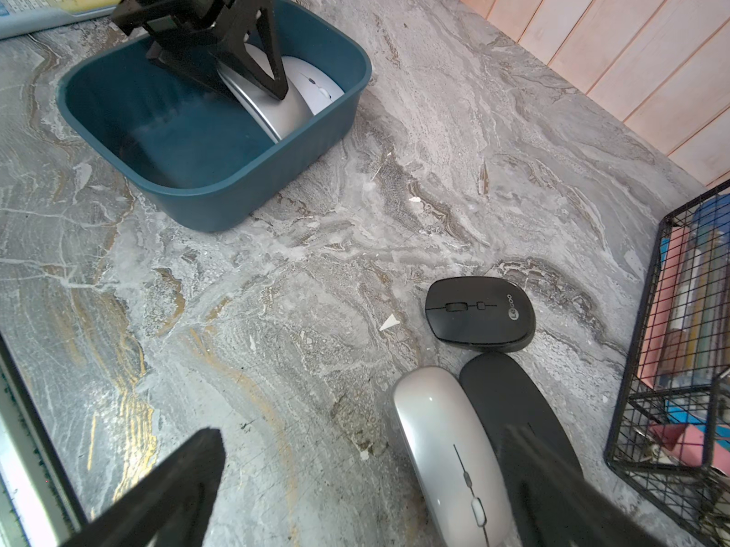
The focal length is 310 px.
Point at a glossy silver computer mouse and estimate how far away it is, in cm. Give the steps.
Position in the image: (453, 458)
Opposite edges: (415, 471), (490, 445)
Size in pixels = sqrt((490 - 415)^2 + (471 - 445)^2) = 79 px
Real size: about 5.6 cm
Distance = focal length * real size / size in pixels = 310 * 5.6 / 79 = 22.0 cm
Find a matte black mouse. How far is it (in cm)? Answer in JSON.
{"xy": [505, 395], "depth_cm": 23.4}
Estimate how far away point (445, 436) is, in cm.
20.9
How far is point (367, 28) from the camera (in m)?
0.45
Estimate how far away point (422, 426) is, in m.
0.21
